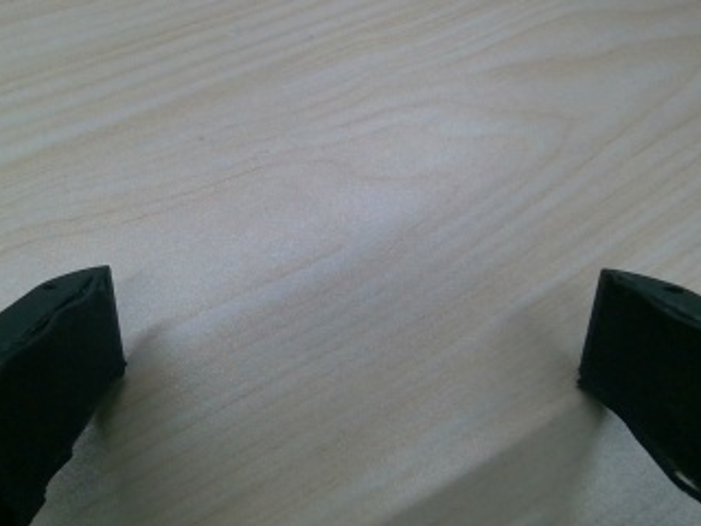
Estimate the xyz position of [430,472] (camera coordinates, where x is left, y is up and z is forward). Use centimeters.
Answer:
(-1.5, -3.9, 9.0)

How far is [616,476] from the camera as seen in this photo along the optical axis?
0.302 feet

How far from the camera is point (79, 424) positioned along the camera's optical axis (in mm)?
71

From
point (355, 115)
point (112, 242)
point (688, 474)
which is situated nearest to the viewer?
point (688, 474)

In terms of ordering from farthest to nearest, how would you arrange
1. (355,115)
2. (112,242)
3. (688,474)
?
(355,115)
(112,242)
(688,474)

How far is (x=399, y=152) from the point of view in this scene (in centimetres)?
12.2

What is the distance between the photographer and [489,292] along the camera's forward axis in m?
0.107

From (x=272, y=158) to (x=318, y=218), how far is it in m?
0.021

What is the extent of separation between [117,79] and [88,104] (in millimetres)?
11

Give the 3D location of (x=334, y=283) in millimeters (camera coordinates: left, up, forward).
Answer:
(4, -5, 105)

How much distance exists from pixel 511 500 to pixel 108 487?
74 millimetres

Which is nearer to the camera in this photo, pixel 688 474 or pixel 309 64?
pixel 688 474

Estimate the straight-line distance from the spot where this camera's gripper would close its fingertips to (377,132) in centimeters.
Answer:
4.3

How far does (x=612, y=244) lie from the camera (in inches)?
4.52

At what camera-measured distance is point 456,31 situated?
0.143 m

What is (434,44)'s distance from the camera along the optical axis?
0.459ft

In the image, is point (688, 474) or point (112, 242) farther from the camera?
point (112, 242)

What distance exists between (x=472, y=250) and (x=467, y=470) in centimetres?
4.7

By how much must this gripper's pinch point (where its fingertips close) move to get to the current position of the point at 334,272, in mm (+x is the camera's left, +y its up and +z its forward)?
(3, 5, -8)

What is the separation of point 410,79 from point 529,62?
0.035 meters

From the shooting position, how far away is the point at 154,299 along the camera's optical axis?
0.328 ft

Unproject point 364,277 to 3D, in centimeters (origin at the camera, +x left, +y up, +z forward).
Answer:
(-0.3, -0.3, 10.6)

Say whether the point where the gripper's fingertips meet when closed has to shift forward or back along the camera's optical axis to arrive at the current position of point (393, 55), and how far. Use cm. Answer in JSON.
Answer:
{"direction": "forward", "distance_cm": 2.3}

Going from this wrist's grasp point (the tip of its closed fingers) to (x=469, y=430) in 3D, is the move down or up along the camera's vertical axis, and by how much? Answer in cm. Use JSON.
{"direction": "down", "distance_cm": 2.5}

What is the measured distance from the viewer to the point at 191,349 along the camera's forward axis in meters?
0.096

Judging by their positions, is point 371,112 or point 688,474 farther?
point 371,112

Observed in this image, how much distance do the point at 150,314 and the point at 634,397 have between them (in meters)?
0.090
